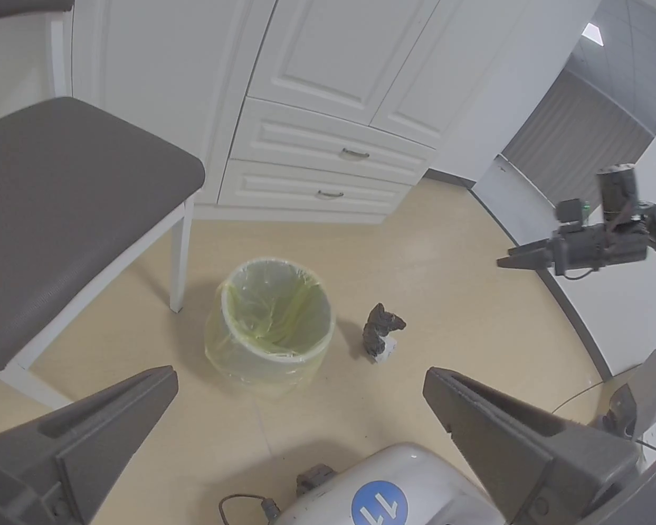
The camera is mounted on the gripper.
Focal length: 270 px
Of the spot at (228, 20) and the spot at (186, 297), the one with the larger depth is the spot at (186, 297).
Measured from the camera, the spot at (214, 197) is 78.5 cm away.
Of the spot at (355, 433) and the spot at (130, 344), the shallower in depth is the spot at (130, 344).
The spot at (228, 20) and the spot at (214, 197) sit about 50.3 cm from each other.
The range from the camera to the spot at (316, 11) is 45.8 cm.
